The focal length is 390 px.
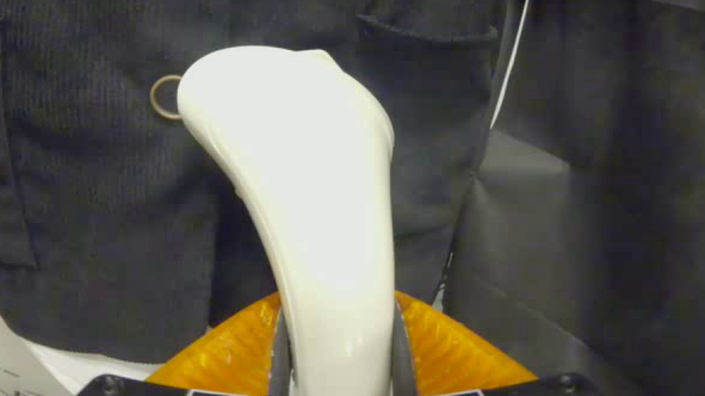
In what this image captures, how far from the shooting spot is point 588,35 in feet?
1.630

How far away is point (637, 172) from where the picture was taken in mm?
485

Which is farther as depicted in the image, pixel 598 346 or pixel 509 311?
pixel 509 311

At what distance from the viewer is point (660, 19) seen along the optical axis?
0.368m

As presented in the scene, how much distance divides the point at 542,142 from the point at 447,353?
2.073ft

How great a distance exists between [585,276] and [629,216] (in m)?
0.145

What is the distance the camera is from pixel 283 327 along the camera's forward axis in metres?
0.121

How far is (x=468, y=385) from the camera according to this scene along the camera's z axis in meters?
0.084

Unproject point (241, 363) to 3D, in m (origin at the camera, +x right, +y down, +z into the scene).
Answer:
(-0.030, 0.055, 0.096)

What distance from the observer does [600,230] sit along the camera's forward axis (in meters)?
0.548

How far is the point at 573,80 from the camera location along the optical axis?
55.2 cm

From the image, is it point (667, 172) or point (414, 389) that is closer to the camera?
point (414, 389)

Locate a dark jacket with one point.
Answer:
(242, 7)

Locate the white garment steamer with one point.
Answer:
[314,209]

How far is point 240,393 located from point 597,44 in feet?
2.238

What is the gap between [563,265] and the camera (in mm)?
613

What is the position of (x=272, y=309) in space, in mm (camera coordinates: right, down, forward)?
(-28, 47, 131)

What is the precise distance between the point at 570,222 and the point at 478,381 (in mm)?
617

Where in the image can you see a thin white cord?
[512, 47]

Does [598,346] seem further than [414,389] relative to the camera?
Yes
